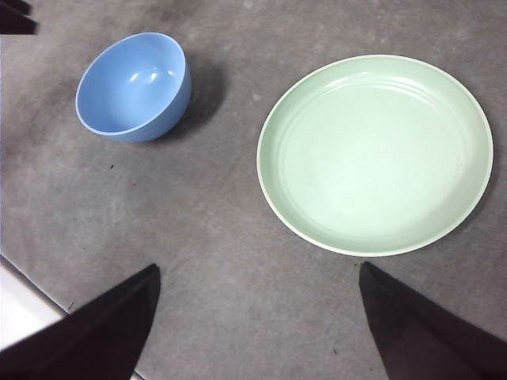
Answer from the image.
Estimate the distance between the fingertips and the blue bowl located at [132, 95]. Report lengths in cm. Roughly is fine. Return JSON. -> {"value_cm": 39}
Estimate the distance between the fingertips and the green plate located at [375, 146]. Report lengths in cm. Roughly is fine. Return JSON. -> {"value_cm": 25}
